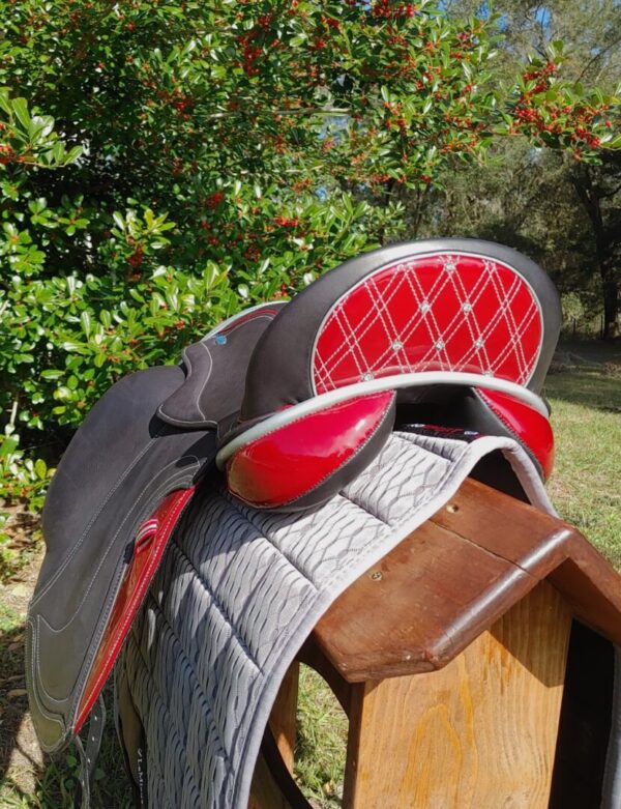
Longest visible extent of the black leather saddle seen at (278,430)? Measure in centimeters. Roughly is fine. Leave out the unit. 63
